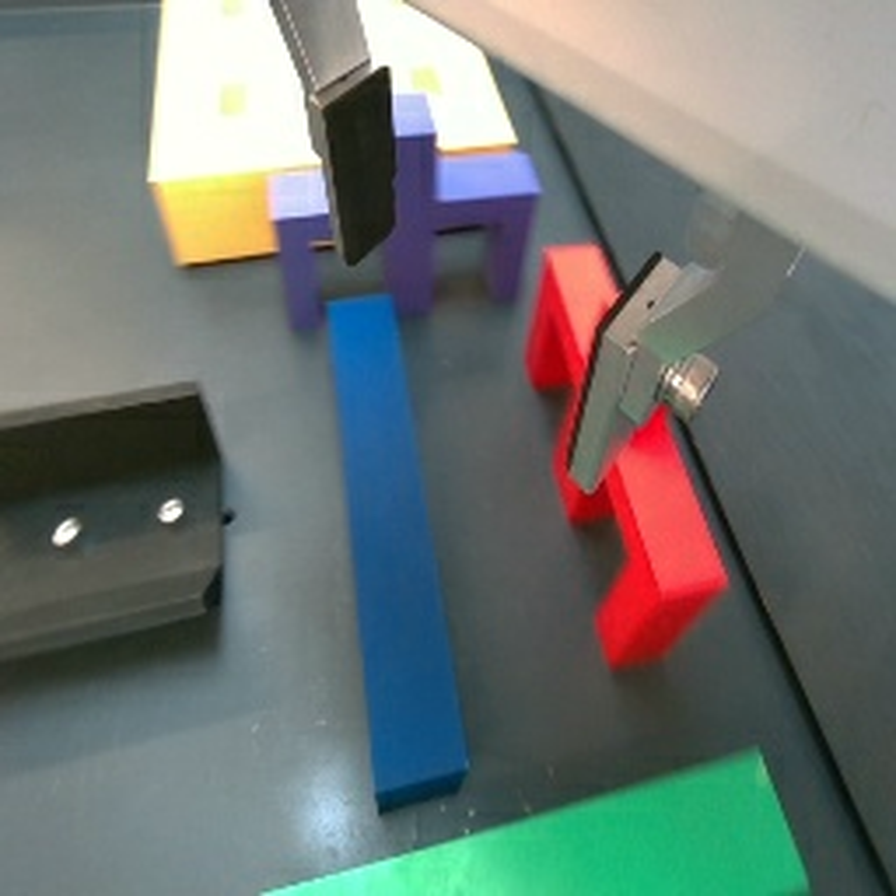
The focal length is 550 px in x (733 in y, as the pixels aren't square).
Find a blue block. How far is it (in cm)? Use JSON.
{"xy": [418, 743], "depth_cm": 21.5}
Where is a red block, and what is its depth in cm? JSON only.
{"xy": [673, 572], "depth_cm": 22.2}
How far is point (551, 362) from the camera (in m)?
0.335
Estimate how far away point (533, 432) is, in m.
0.331
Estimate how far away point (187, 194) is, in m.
0.335
